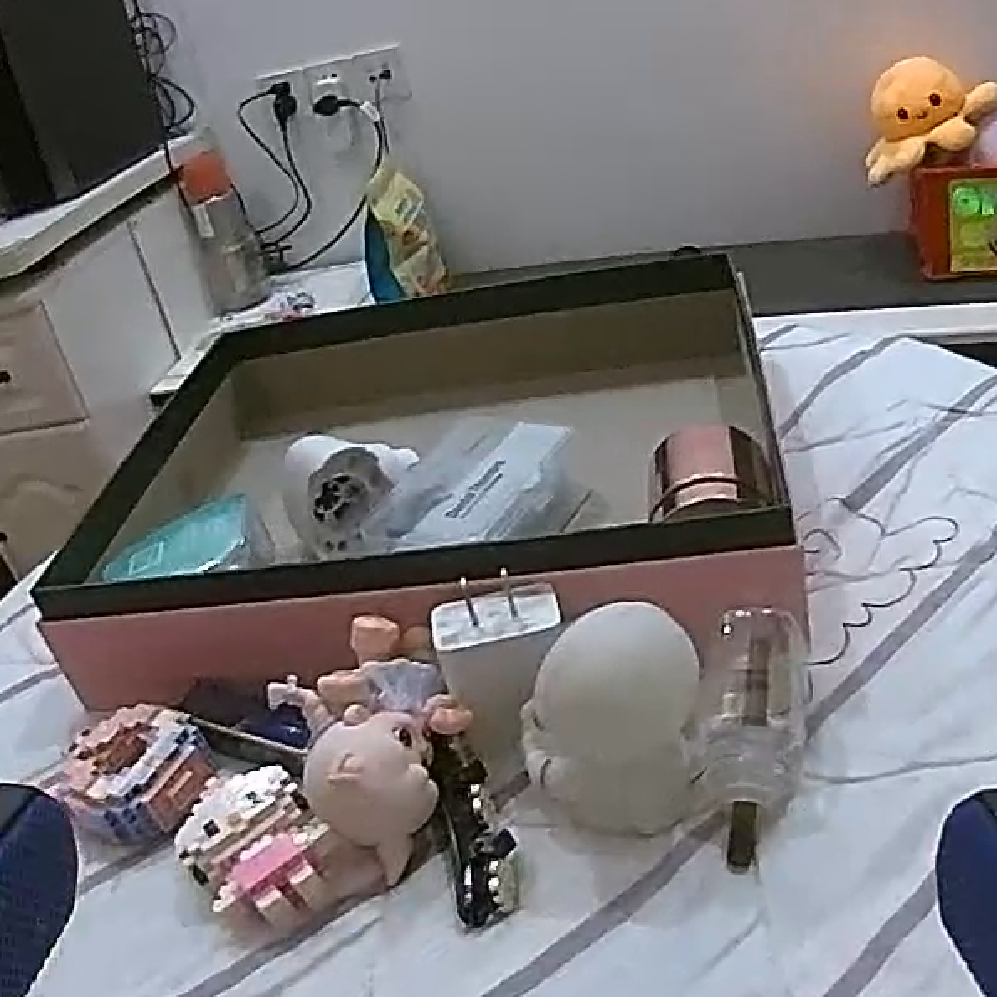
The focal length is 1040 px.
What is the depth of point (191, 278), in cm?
157.0
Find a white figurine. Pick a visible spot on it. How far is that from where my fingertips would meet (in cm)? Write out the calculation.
Where the fingertips would meet: at (507, 792), depth ≈ 12.9 cm
White figurine: at (607, 714), depth ≈ 27.1 cm
Forward = object depth - fingertip depth = 27.1 - 12.9 = 14.2 cm
Right of the fingertips ≈ 2.8 cm
Down from the fingertips ≈ 1.9 cm
Straight-line distance = √(forward² + right² + down²) = √(14.2² + 2.8² + 1.9²) = 14.6 cm
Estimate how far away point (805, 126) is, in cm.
140.9
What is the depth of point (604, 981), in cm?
24.8
